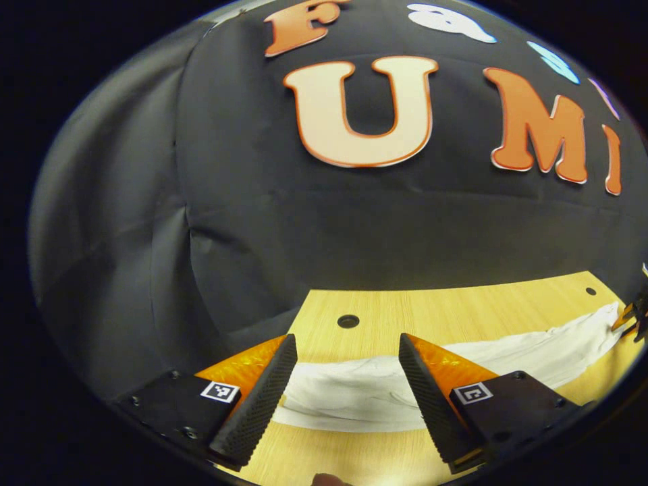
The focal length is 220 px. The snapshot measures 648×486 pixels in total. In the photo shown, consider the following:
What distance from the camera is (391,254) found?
1.689ft

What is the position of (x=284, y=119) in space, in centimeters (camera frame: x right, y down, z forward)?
(-9.0, -28.8, 37.5)

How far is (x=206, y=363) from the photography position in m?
0.47

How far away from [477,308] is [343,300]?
38.7 cm

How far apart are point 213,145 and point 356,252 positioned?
0.46 m

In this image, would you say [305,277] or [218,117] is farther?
[305,277]

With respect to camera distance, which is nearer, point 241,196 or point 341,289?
point 241,196

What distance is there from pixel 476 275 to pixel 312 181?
52.8 centimetres

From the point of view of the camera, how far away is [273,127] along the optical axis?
38.5 centimetres

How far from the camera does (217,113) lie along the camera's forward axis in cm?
36.4

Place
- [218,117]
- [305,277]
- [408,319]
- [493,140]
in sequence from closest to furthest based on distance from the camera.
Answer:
[493,140] < [218,117] < [408,319] < [305,277]

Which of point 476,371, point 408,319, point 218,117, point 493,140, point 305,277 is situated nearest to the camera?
point 476,371

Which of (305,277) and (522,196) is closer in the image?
(522,196)

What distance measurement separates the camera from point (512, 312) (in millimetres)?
383

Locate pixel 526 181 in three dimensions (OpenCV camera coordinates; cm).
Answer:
(47.1, -17.4, 31.9)

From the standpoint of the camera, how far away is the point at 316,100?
0.34m

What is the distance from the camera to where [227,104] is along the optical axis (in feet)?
1.17

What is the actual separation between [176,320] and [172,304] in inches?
1.98

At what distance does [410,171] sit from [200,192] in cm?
48.2

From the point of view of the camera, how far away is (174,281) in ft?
1.46

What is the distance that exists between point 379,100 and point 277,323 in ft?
2.29

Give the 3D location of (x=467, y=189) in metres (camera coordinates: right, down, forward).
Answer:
(0.305, -0.135, 0.378)

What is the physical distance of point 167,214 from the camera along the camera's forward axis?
42.5cm
